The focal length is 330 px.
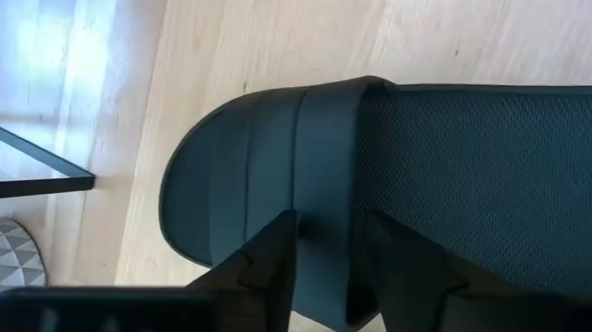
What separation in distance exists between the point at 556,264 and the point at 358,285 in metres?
0.067

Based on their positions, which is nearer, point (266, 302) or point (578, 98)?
point (266, 302)

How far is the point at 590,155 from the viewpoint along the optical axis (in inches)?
4.15

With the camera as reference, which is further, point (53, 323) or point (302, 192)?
point (302, 192)

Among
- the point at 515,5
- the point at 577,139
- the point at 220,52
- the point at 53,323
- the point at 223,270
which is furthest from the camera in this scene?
the point at 220,52

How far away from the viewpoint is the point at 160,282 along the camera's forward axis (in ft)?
0.708

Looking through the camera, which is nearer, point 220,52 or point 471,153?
point 471,153

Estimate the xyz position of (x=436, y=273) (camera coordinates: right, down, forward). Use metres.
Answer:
(0.027, 0.021, 0.063)

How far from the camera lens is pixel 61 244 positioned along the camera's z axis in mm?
257

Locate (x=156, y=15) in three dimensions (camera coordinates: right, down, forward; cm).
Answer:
(-9.1, -9.8, 21.0)

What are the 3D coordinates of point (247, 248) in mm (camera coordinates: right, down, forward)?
(-11, 19, 75)

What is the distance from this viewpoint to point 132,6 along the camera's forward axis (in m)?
0.218

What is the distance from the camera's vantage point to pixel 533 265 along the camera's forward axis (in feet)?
0.362

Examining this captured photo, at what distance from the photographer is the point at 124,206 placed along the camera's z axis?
0.227m

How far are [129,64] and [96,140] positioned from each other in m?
0.063

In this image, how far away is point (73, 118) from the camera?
24.6 cm

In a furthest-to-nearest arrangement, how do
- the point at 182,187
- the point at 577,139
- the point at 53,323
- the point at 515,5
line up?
the point at 182,187
the point at 515,5
the point at 577,139
the point at 53,323

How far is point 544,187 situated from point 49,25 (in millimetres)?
336

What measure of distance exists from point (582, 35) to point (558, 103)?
3.9 cm

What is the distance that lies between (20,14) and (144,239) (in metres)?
0.223

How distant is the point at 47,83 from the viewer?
25.7cm

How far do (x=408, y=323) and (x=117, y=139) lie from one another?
0.739ft

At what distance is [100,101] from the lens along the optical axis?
233 millimetres
